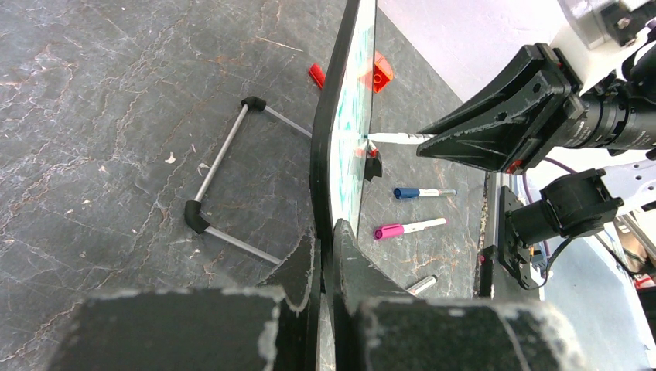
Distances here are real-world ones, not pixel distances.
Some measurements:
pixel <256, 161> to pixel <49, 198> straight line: 151 millimetres
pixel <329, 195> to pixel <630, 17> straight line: 239 millimetres
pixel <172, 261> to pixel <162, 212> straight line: 36 millimetres
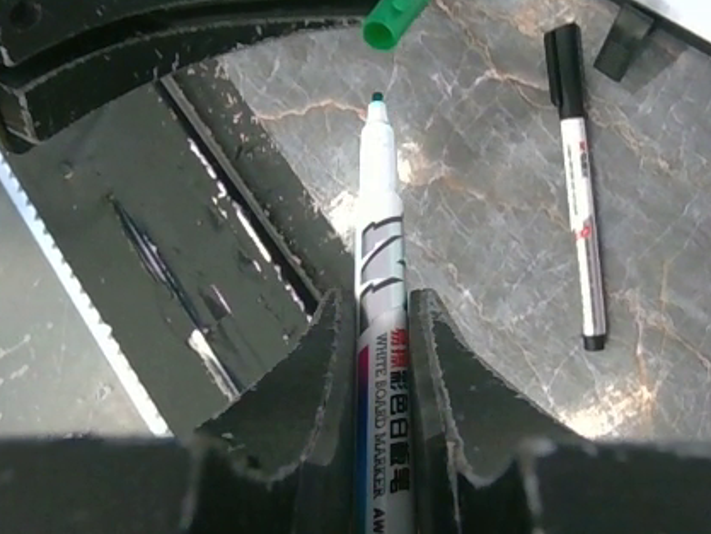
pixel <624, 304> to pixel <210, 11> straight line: 211 millimetres
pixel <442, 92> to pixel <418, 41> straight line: 27 millimetres
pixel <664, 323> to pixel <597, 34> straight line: 126 millimetres
